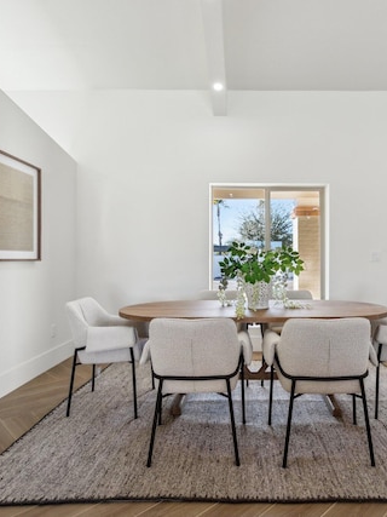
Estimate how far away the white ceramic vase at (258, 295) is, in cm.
245.2
